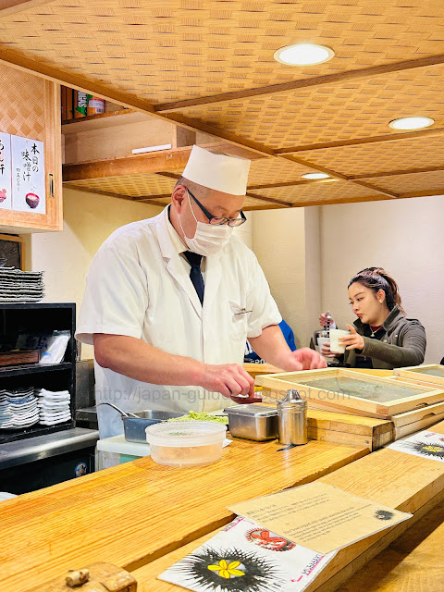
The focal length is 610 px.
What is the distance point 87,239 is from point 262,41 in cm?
326

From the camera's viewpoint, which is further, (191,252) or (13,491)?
(13,491)

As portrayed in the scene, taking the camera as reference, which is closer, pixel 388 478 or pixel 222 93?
pixel 388 478

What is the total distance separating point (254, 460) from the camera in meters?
1.62

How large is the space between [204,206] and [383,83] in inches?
39.7

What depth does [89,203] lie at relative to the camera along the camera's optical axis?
14.8 ft

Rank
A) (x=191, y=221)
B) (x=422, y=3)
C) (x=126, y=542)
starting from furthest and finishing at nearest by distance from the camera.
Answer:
(x=191, y=221) > (x=422, y=3) > (x=126, y=542)

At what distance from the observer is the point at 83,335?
97.5 inches

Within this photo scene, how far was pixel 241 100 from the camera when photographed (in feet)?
6.02

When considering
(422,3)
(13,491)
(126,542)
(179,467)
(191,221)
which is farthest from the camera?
(13,491)

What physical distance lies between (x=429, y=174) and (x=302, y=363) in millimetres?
1236

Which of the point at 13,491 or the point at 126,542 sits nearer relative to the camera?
the point at 126,542

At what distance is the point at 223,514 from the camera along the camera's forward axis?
120cm

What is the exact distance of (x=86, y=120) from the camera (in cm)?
383

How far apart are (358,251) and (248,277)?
12.0 feet

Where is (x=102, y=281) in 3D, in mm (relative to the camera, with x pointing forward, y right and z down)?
(2420, -479, -57)

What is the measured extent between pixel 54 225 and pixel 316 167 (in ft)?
5.11

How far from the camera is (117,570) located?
77cm

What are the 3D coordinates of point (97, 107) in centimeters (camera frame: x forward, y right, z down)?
(390, -80, -121)

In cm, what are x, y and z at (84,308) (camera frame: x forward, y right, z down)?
(243, -55, 5)

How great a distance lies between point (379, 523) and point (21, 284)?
8.64 feet

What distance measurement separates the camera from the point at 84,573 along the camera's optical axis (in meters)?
0.74

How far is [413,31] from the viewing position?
140 cm
